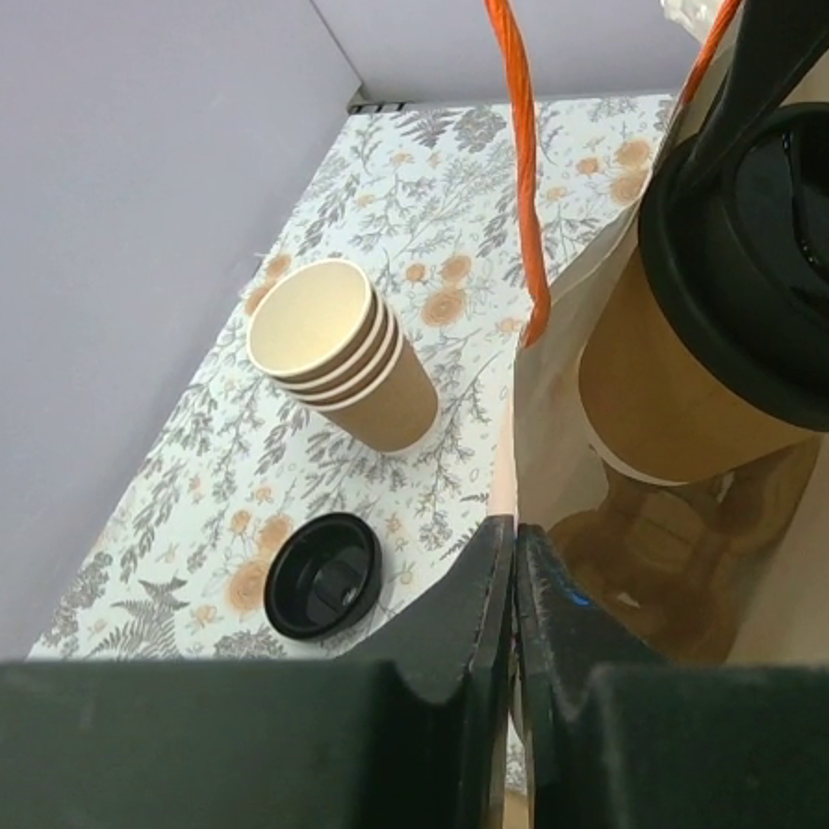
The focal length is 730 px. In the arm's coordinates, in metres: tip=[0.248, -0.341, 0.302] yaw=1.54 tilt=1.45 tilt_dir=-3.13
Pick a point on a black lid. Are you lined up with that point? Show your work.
Black lid: pixel (323, 583)
Where the gripper would land if lowered straight down: (697, 762)
Gap right in the image ≈ -0.237 m
Gap up in the image ≈ 0.127 m
Image right, in the arm's axes = (cos(yaw), sin(yaw)) = (cos(1.54), sin(1.54)) = (0.031, 1.000)
Image up, in the arm's axes = (-sin(yaw), cos(yaw)) = (-1.000, 0.031)
Move = gap right * image right + gap up * image up = -0.237 * (0.031, 1.000) + 0.127 * (-1.000, 0.031) = (-0.134, -0.233) m
Goal = tip + move = (0.248, -0.341) + (-0.134, -0.233) = (0.114, -0.574) m
Distance to move = sqrt((-0.134)^2 + (-0.233)^2) = 0.269 m
Lined up (within 0.02 m)? 0.269 >= 0.02, so no
